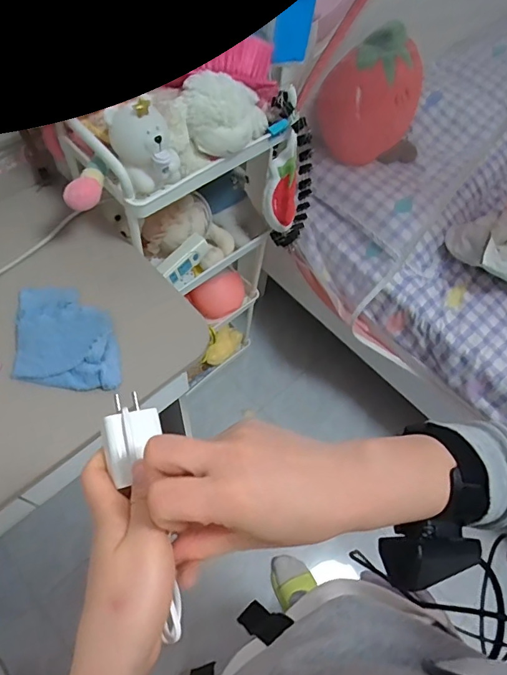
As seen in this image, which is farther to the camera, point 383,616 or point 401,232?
point 401,232

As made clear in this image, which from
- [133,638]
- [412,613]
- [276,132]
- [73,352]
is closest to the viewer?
[133,638]

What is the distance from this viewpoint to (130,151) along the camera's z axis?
0.646m

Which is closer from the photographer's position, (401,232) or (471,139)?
(401,232)

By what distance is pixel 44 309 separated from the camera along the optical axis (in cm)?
66.4

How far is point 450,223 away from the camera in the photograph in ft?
3.804

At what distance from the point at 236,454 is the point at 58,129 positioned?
2.198ft

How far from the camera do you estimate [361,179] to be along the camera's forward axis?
1.159m

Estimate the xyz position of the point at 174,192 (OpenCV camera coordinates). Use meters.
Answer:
(-0.123, -0.226, 0.708)

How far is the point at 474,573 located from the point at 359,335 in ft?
2.345

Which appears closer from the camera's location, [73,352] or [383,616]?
[383,616]

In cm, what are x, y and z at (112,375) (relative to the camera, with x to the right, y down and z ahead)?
(-19.3, 5.3, 62.2)

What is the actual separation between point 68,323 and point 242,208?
51.5cm

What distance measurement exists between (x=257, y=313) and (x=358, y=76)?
87.0 centimetres

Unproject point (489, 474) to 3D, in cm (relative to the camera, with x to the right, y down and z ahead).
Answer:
(14.5, 8.4, 28.0)

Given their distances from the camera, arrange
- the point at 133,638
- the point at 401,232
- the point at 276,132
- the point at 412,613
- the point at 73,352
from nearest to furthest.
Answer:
the point at 133,638
the point at 412,613
the point at 73,352
the point at 276,132
the point at 401,232

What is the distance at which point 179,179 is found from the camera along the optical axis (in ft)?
2.394

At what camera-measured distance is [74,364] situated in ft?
2.041

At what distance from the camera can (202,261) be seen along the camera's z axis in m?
0.974

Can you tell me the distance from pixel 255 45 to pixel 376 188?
52.8cm

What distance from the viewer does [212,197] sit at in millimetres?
977

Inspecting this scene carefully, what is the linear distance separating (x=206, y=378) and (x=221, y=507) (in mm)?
1273

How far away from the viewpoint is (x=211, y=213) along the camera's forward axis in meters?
0.978
